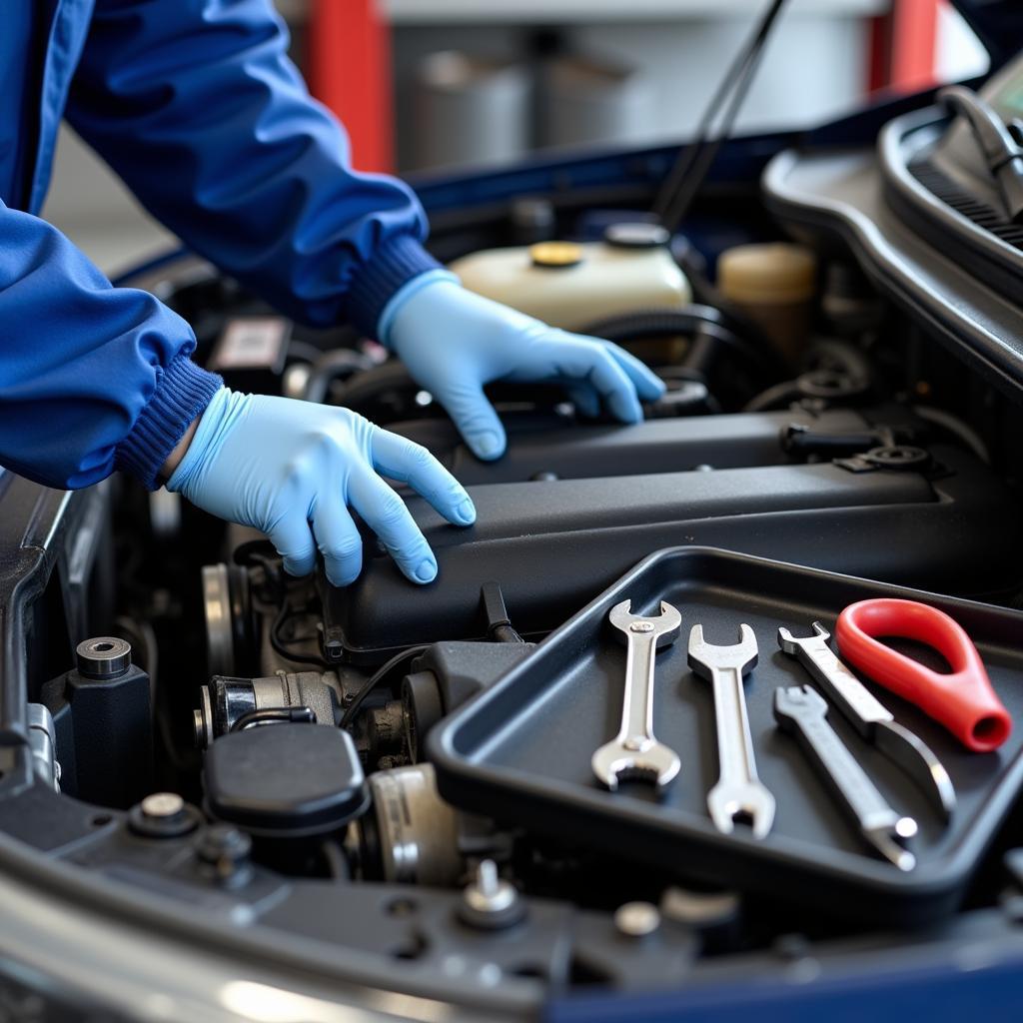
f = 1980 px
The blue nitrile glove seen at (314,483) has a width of 0.1m.
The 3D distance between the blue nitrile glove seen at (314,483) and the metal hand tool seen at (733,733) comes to 0.3m.
